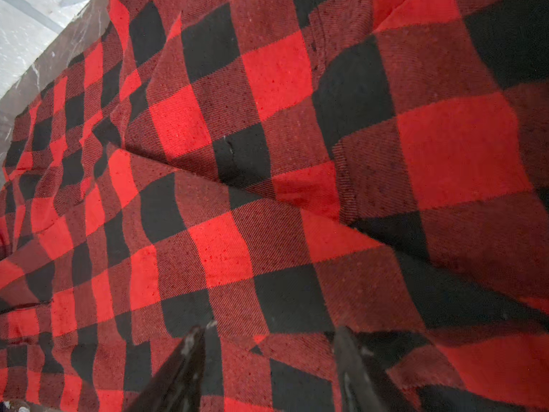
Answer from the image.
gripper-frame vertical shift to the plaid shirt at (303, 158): up 4.4 cm
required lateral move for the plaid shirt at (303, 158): right
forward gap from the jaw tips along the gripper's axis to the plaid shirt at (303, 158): 7.1 cm
